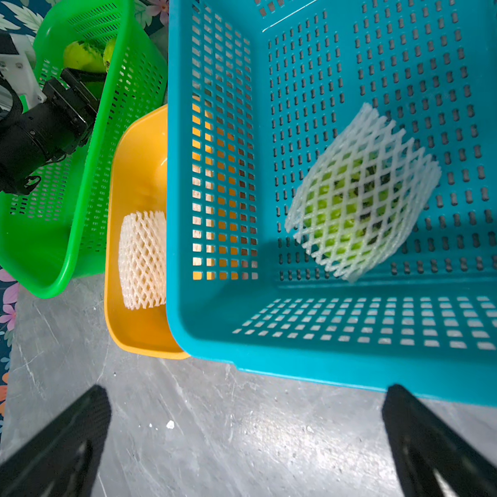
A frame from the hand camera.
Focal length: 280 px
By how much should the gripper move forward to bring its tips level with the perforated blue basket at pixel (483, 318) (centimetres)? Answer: 5.7cm
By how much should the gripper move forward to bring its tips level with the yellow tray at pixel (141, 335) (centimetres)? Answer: 17.4cm
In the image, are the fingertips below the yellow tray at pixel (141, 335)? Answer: yes
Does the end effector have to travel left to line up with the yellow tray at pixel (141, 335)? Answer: yes
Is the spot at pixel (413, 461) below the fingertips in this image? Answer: yes
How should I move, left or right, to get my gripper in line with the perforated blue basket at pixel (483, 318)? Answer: right
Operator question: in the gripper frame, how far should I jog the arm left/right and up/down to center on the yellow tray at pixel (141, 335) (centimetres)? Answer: 11.1cm left and 14.1cm down
